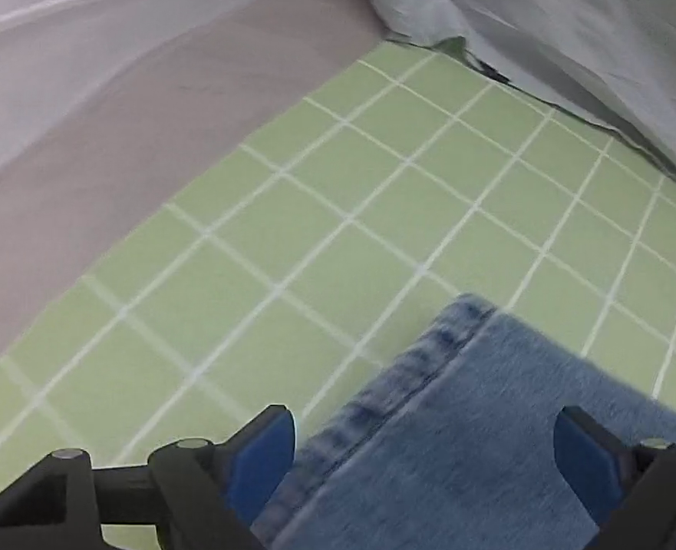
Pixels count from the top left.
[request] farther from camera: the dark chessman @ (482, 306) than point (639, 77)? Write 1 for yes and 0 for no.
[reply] I'd need a view that shows the dark chessman, and this one doesn't.
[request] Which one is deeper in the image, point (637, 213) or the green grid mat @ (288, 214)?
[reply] point (637, 213)
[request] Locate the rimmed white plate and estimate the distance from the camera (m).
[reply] I don't see any rimmed white plate in this image.
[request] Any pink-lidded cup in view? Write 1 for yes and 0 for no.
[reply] 0
